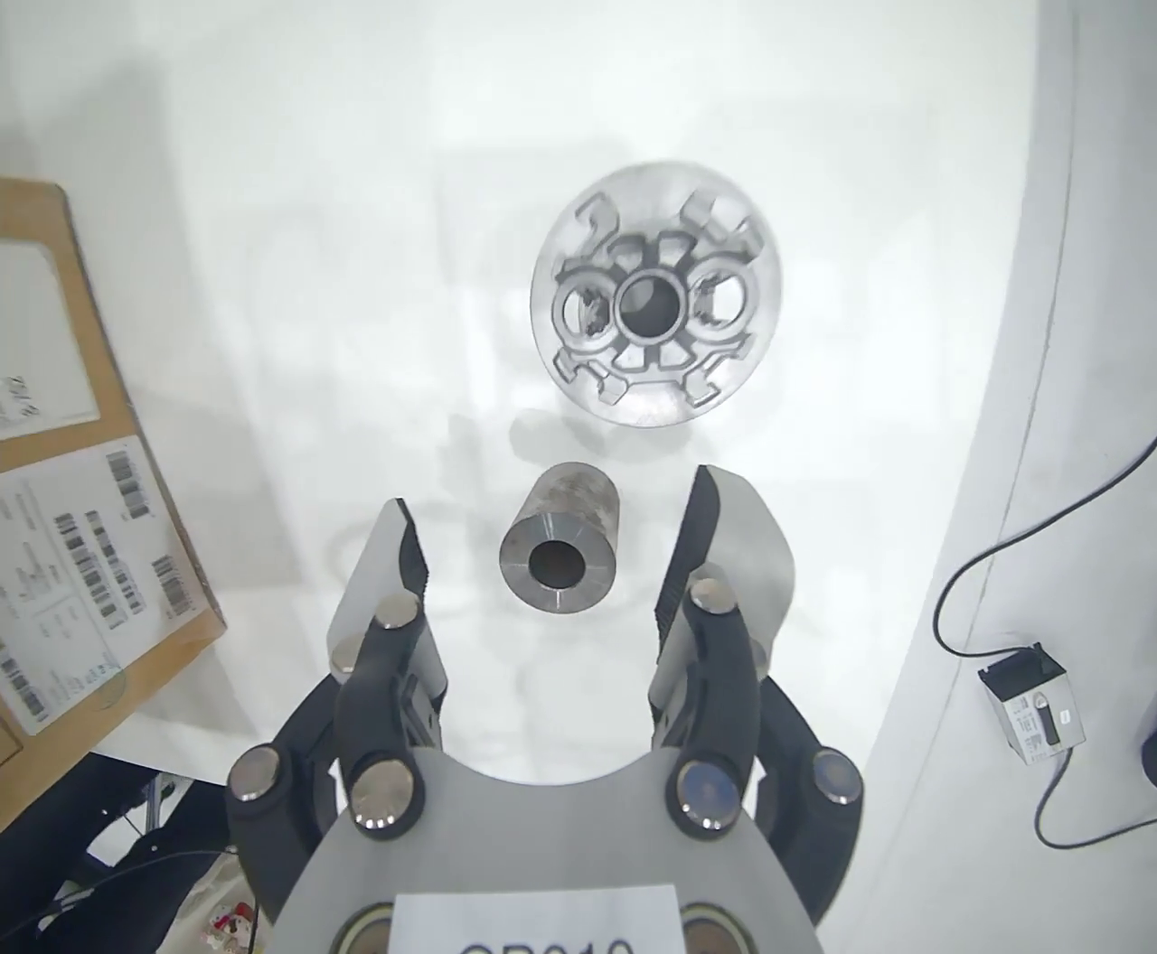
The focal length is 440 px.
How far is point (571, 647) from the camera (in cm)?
21.7
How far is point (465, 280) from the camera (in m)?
0.157
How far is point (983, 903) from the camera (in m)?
1.137
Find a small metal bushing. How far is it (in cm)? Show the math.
Position in the image: (556, 555)
Edges: (506, 534), (616, 540)
Apparent size = √((616 − 506)² + (540 − 534)²) = 110 px
True size ≈ 3.5 cm
Depth = focal length × true size / apparent size = 440 × 3.5 / 110 = 14.0 cm
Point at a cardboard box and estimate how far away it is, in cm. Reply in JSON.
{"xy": [106, 601], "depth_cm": 18.1}
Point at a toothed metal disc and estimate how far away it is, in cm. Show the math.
Position in the image: (656, 273)
Edges: (531, 294), (780, 294)
Apparent size = 780 − 531 = 249 px
True size ≈ 5.7 cm
Depth = focal length × true size / apparent size = 440 × 5.7 / 249 = 10.1 cm
